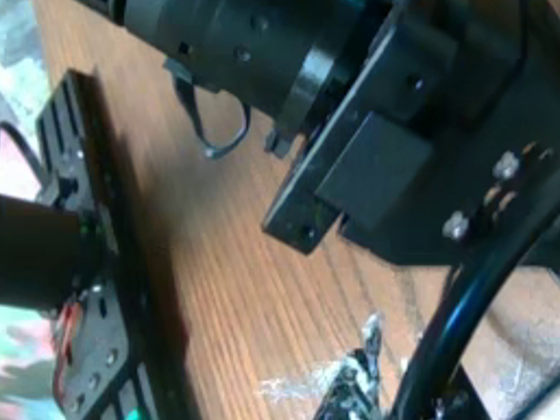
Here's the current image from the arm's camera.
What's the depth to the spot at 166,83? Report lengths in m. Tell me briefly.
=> In camera coordinates, the spot at 166,83 has a depth of 0.497 m.
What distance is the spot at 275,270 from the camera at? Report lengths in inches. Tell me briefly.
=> The spot at 275,270 is at a depth of 13.8 in.
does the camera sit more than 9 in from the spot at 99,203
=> Yes.
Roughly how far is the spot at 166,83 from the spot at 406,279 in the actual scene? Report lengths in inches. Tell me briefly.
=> The Euclidean distance from the spot at 166,83 to the spot at 406,279 measures 10.8 in.
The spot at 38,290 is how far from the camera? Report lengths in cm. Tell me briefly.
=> The camera is separated from the spot at 38,290 by 43.3 cm.
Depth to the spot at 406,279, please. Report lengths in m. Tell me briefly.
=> In this image, the depth of the spot at 406,279 is roughly 0.284 m.
